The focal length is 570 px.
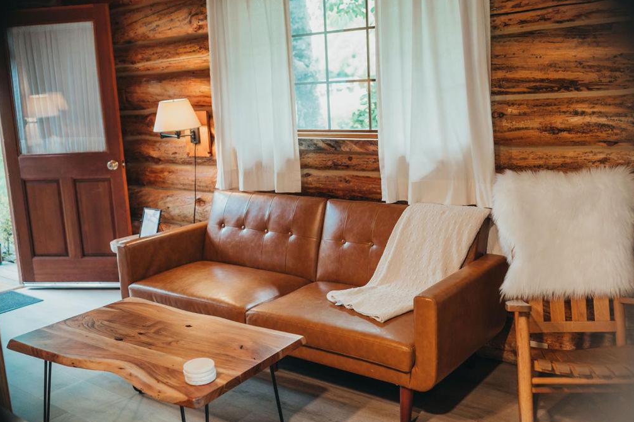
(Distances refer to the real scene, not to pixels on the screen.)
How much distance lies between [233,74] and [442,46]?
1462mm

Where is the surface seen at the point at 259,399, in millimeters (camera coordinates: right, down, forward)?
(-278, 914, 2782)

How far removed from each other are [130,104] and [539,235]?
333 centimetres

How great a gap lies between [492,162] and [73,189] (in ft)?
10.6

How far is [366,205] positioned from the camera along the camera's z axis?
10.6 ft

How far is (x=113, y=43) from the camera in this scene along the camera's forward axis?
14.8ft

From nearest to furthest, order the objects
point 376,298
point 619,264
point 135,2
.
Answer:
point 619,264 < point 376,298 < point 135,2

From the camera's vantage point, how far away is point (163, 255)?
11.7ft

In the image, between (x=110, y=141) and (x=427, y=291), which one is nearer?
(x=427, y=291)

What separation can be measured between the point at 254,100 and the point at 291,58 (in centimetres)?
38

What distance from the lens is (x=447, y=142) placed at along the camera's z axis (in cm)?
301

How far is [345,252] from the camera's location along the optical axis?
321cm

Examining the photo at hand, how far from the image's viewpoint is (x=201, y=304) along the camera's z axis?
3057 millimetres

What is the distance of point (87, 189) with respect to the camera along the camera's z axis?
4519 mm

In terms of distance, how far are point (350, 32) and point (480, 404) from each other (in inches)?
87.2

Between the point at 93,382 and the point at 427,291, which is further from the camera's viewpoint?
the point at 93,382

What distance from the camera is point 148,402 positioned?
2.82m

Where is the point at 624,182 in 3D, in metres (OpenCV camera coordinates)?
(1.29, -0.12, 2.40)

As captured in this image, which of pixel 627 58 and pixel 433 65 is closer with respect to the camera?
pixel 627 58

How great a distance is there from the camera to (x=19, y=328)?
12.6 ft

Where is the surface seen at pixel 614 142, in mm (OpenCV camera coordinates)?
(1369, -318, 2637)

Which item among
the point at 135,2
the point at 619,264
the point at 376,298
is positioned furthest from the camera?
the point at 135,2

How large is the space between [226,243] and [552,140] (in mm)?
2027
